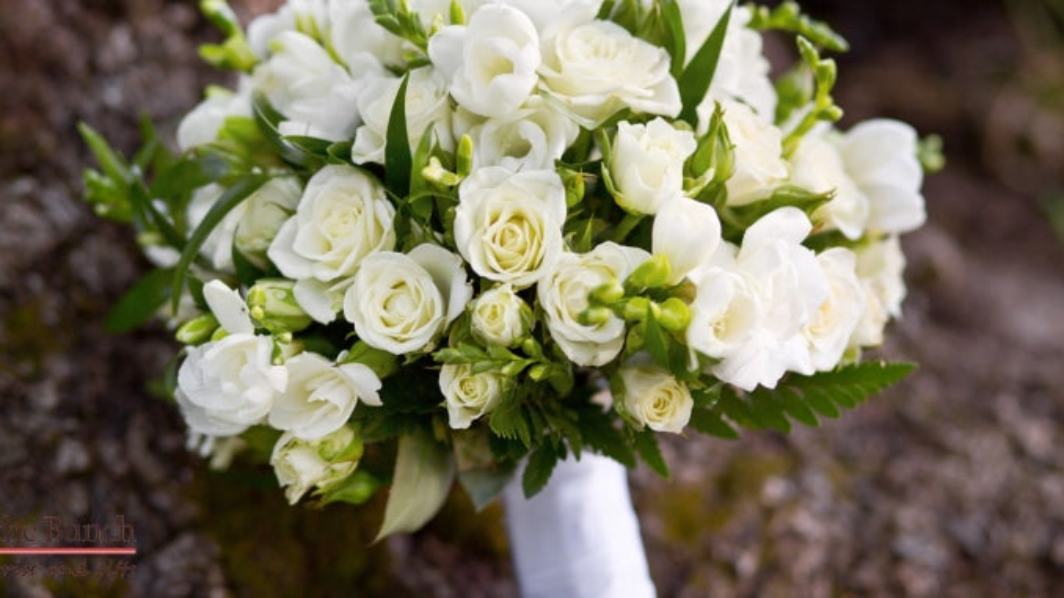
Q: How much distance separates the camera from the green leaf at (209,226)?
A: I'd estimate 42.8 cm.
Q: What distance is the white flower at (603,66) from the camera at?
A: The white flower at (603,66) sits about 40.9 cm away.
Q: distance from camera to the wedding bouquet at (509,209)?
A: It's about 39.2 cm away.
